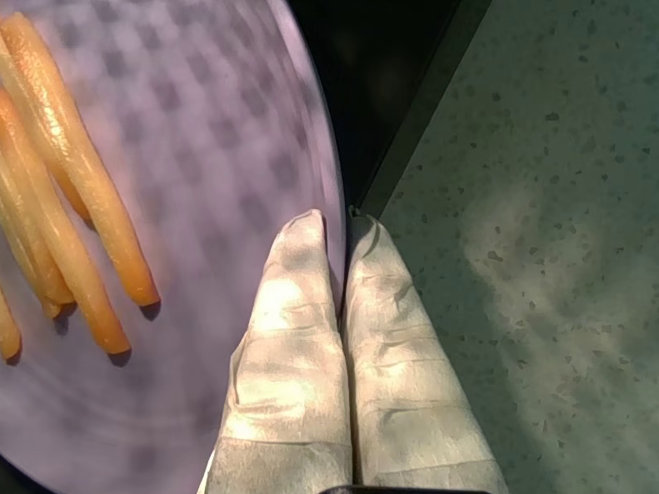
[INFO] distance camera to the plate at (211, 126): 141 millimetres
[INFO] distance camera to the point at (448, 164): 195 millimetres
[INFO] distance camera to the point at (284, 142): 129 millimetres
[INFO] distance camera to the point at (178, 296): 157 millimetres
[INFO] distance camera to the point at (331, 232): 111 millimetres
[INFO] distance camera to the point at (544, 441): 206 millimetres
